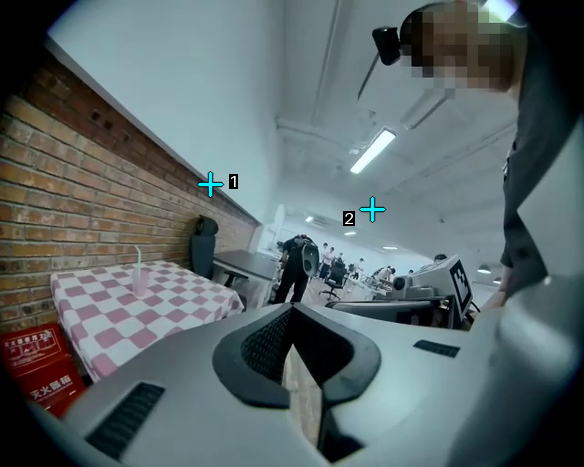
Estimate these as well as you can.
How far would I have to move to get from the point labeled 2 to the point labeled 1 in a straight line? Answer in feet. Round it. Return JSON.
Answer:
{"result_ft": 12}
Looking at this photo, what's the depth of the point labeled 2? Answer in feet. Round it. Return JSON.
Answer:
{"result_ft": 11}
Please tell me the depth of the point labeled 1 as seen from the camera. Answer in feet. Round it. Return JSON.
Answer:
{"result_ft": 3}
